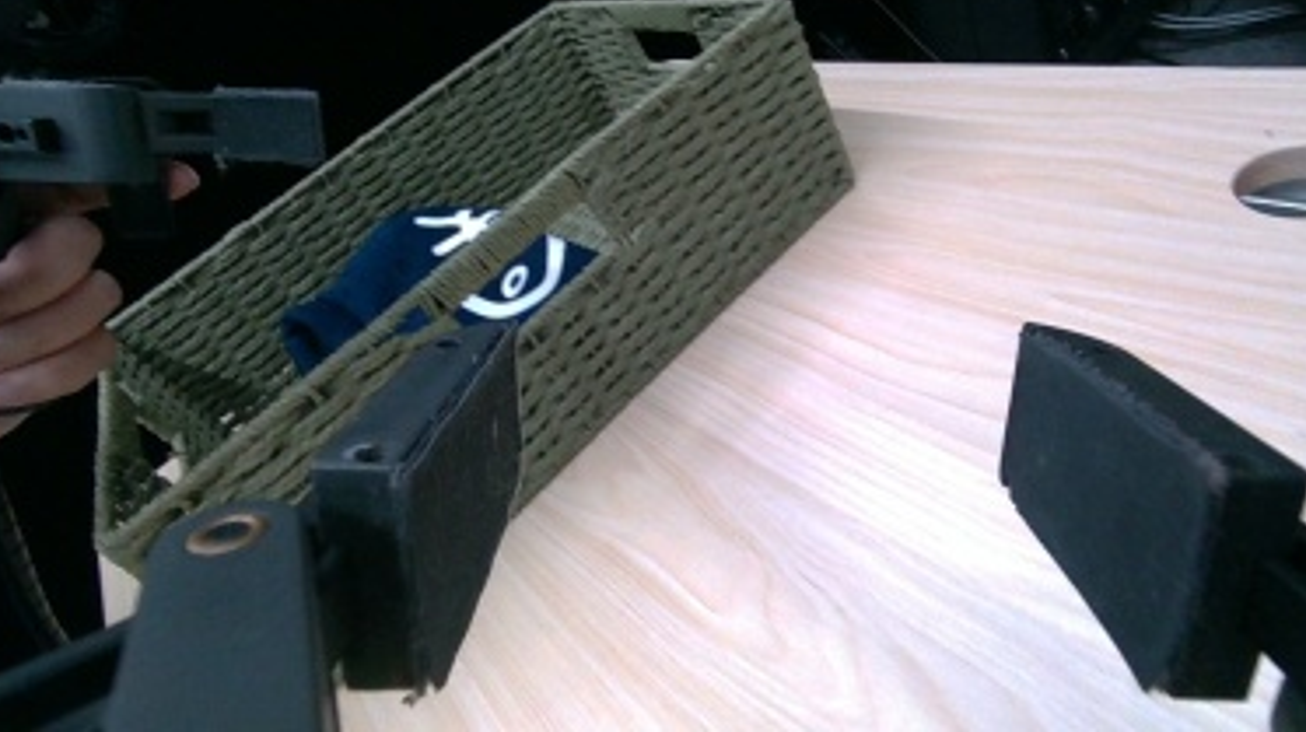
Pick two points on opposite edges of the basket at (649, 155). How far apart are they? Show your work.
Actual size ≈ 37.6 cm
Edge pixels: (112, 559), (808, 57)
Size in pixels = √((808 - 112)² + (559 - 57)²) = 858 px
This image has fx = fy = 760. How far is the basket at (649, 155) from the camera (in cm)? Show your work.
Distance = focal length · actual size / size in pixels = 760 · 37.6 / 858 = 33.3 cm
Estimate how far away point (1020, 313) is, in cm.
33.0
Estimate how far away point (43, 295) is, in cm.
24.1
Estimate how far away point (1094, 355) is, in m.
0.087
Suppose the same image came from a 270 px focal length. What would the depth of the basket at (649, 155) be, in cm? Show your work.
Distance = focal length · actual size / size in pixels = 270 · 37.6 / 858 = 11.8 cm
